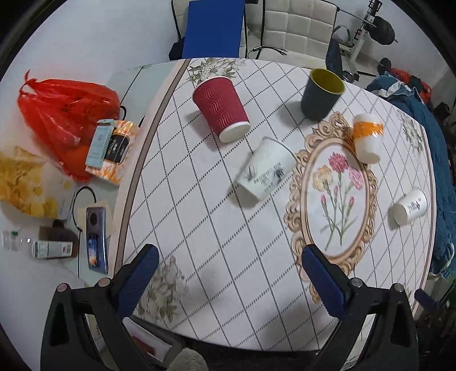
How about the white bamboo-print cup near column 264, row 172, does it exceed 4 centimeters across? yes
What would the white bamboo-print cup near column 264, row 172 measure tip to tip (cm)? 9.3
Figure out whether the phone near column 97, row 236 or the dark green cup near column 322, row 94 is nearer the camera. dark green cup
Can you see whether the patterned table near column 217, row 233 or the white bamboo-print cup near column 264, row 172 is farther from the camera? patterned table
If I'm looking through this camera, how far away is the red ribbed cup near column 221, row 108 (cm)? 27.7
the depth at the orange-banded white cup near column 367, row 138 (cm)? 25.2
